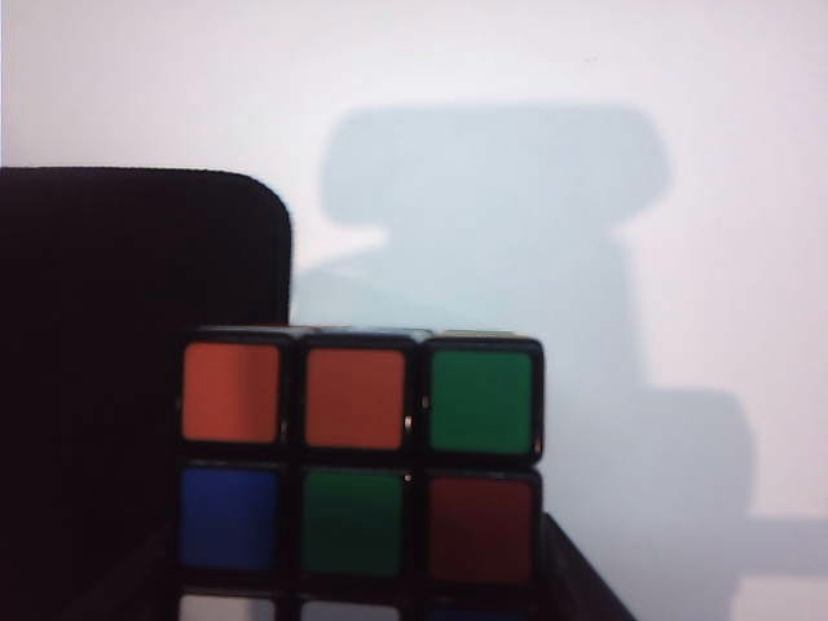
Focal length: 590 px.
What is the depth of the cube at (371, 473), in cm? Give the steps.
True size ≈ 5.5 cm
Edge pixels: (180, 473), (538, 473)
Size in the image = 538 - 180 = 358 px
Depth = focal length · true size / size in the image = 590 · 5.5 / 358 = 9.1 cm
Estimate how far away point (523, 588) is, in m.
0.088
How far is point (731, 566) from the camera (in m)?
0.143
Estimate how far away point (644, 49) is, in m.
0.146
